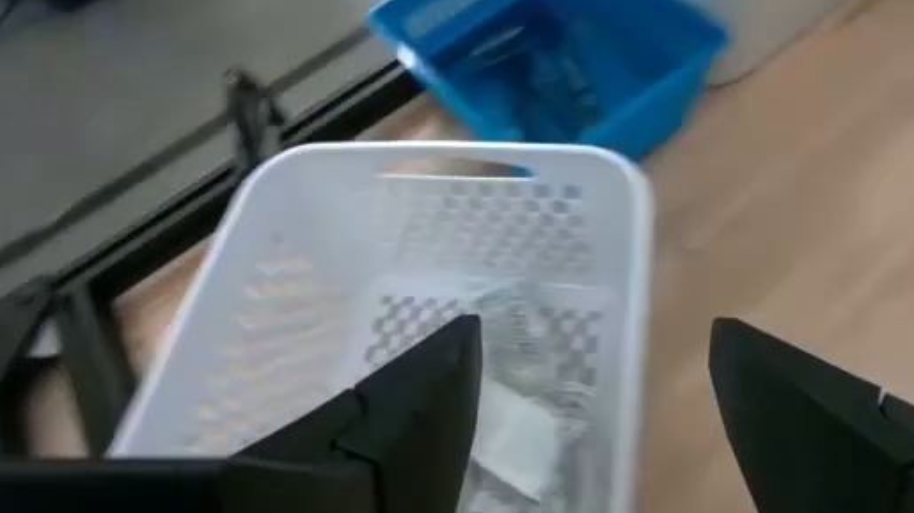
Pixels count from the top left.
To get my fingers lined up with the white basket seen at 359,247, which way and how far do I move sideways? Left 9.2 cm.
depth of the white basket seen at 359,247 Approximately 25.5 cm.
